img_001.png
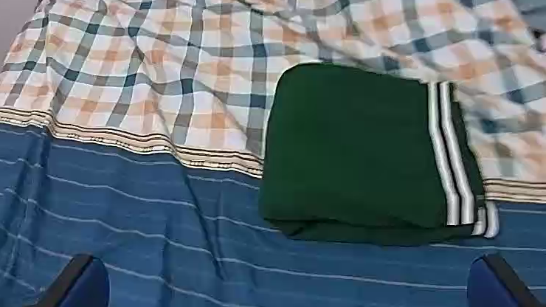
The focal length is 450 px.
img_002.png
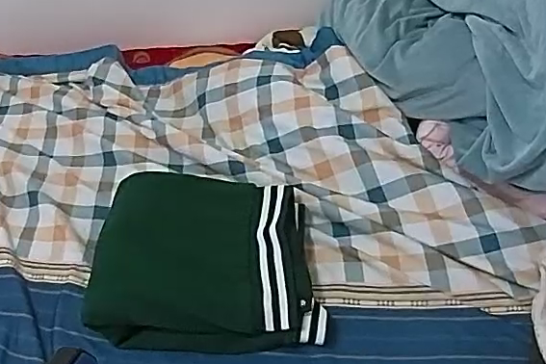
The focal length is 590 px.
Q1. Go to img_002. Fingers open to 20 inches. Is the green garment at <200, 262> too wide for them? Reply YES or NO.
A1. NO.

